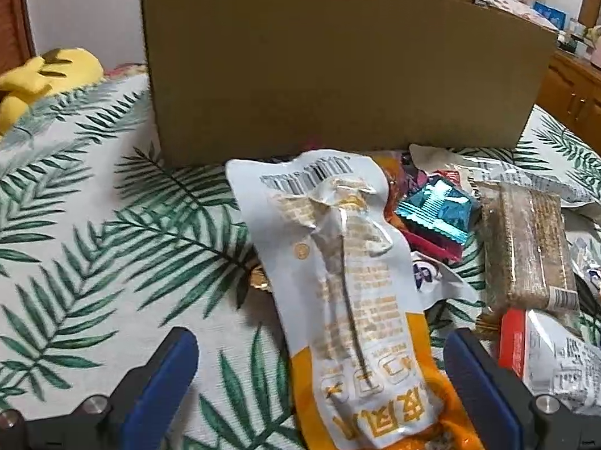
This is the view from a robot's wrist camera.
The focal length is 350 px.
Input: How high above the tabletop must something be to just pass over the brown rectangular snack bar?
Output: 0.034m
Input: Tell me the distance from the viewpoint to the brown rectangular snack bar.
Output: 0.152m
